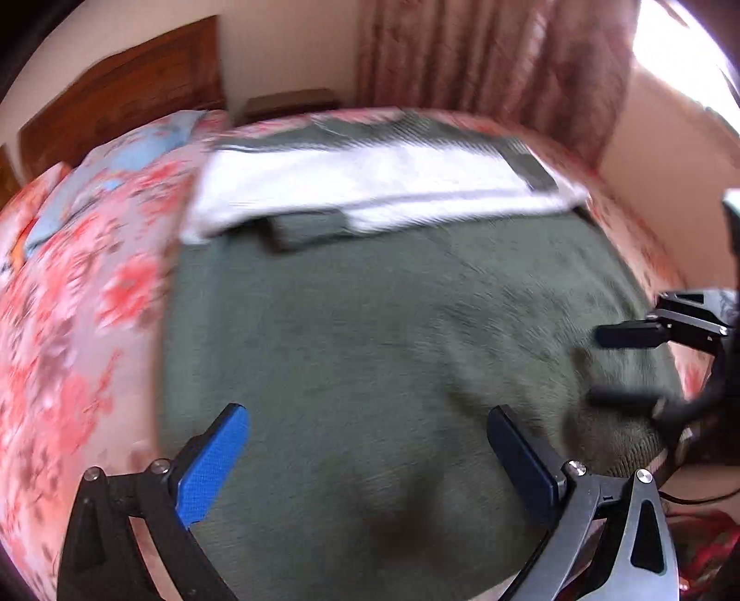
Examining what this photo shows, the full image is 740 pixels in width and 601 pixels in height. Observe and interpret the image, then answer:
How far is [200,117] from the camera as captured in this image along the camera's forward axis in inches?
36.18

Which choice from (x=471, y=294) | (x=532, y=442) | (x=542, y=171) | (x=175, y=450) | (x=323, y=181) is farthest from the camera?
(x=542, y=171)

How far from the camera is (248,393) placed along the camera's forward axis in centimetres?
12.8

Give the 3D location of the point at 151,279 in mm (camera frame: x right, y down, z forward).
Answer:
(-169, -33, 174)

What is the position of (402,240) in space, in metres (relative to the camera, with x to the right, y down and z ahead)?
(0.024, -0.056, 0.189)

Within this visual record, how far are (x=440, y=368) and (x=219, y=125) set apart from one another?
1380 mm

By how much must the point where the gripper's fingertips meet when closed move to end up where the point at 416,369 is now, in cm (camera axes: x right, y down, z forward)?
(2.5, -1.1, 1.0)

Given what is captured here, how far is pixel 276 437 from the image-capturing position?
0.119 m

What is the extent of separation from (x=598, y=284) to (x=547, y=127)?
0.566m

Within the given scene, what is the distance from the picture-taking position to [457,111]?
614mm

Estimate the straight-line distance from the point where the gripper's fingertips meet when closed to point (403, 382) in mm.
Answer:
20

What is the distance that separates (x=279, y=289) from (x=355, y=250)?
0.055 metres

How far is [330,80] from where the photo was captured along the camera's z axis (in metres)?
1.195

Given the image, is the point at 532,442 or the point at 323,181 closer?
the point at 532,442

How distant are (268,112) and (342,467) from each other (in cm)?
146.2

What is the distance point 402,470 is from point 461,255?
14.2 cm

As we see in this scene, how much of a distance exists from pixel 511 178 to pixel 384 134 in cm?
15.2

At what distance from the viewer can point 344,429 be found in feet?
0.404

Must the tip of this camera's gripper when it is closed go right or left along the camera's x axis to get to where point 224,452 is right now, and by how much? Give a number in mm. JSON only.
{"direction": "left", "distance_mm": 50}

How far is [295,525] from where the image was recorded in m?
0.098

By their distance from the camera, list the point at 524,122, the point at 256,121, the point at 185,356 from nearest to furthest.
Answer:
the point at 185,356, the point at 524,122, the point at 256,121

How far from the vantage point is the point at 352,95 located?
1313 mm

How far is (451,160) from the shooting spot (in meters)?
0.235

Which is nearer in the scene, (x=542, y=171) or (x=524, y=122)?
(x=542, y=171)

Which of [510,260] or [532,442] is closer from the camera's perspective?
[532,442]

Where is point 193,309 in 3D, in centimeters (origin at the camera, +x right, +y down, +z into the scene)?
(-10.4, -0.7, 14.7)

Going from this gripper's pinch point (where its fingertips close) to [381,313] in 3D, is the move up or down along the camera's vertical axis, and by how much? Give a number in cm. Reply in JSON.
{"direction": "up", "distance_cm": 3.9}
